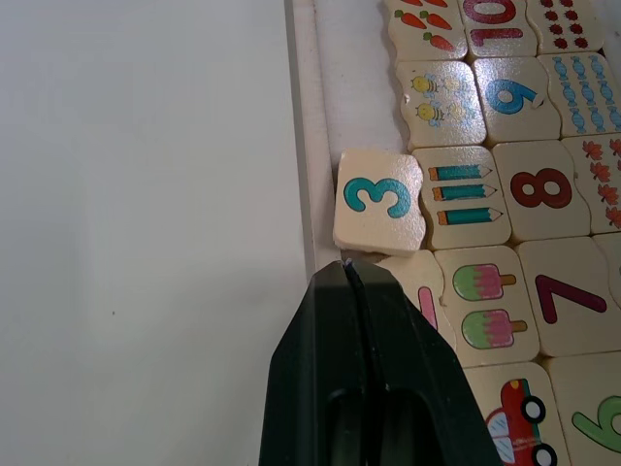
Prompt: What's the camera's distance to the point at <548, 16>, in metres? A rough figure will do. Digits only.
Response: 0.15

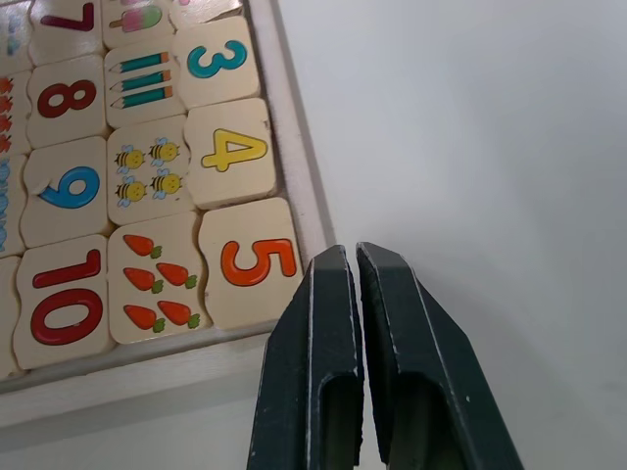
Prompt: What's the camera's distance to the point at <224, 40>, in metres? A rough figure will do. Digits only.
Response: 0.13

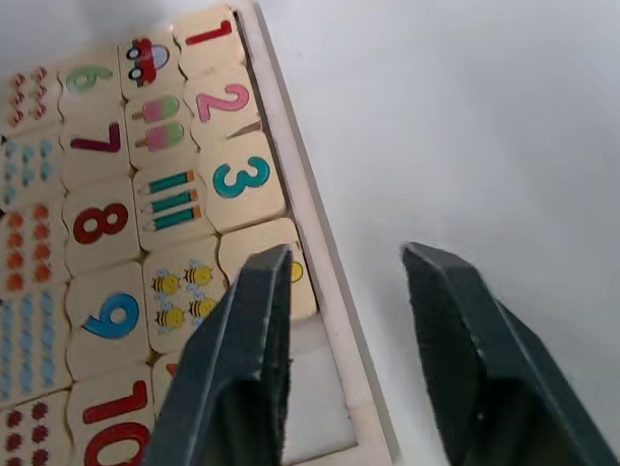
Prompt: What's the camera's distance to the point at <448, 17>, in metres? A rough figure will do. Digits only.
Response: 0.16

